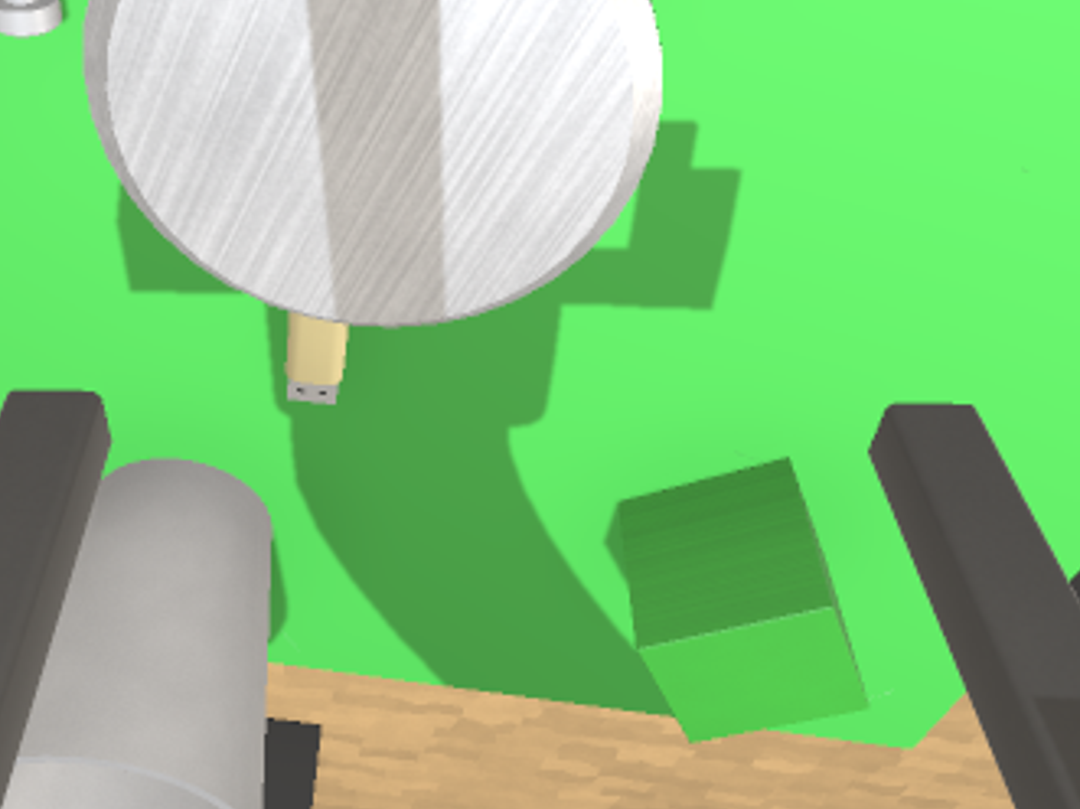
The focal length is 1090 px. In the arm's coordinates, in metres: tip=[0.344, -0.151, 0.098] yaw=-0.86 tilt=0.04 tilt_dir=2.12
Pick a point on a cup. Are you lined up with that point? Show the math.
Cup: at (148, 702)
Going straight down, the gripper lands at: (493, 271)
Gap right in the image ~ -0.074 m
Gap up in the image ~ -0.155 m
Image right, in the arm's axes = (cos(yaw), sin(yaw)) = (cos(-0.86), sin(-0.86)) = (0.652, -0.758)
Image up, in the arm's axes = (-sin(yaw), cos(yaw)) = (0.758, 0.652)
Move = gap right * image right + gap up * image up = -0.074 * (0.652, -0.758) + (-0.155) * (0.758, 0.652) = (-0.166, -0.045) m
Target = tip + move = (0.344, -0.151) + (-0.166, -0.045) = (0.178, -0.196) m
Length of the move = sqrt((-0.166)**2 + (-0.045)**2) = 0.172 m
Lined up (within 0.02 m)? 0.172 >= 0.02, so no
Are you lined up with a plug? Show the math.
Plug: at (314, 360)
Going straight down, the gripper lands at: (493, 271)
Gap right in the image ~ -0.041 m
Gap up in the image ~ -0.111 m
Image right, in the arm's axes = (cos(yaw), sin(yaw)) = (cos(-0.86), sin(-0.86)) = (0.652, -0.758)
Image up, in the arm's axes = (-sin(yaw), cos(yaw)) = (0.758, 0.652)
Move = gap right * image right + gap up * image up = -0.041 * (0.652, -0.758) + (-0.111) * (0.758, 0.652) = (-0.111, -0.041) m
Target = tip + move = (0.344, -0.151) + (-0.111, -0.041) = (0.233, -0.192) m
Length of the move = sqrt((-0.111)**2 + (-0.041)**2) = 0.118 m
Lined up (within 0.02 m)? 0.118 >= 0.02, so no
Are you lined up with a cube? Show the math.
Cube: at (739, 605)
Going straight down, the gripper lands at: (493, 271)
Gap right in the image ~ 0.079 m
Gap up in the image ~ -0.160 m
Image right, in the arm's axes = (cos(yaw), sin(yaw)) = (cos(-0.86), sin(-0.86)) = (0.652, -0.758)
Image up, in the arm's axes = (-sin(yaw), cos(yaw)) = (0.758, 0.652)
Move = gap right * image right + gap up * image up = 0.079 * (0.652, -0.758) + (-0.160) * (0.758, 0.652) = (-0.070, -0.164) m
Target = tip + move = (0.344, -0.151) + (-0.070, -0.164) = (0.274, -0.315) m
Length of the move = sqrt((-0.070)**2 + (-0.164)**2) = 0.178 m
Lined up (within 0.02 m)? 0.178 >= 0.02, so no
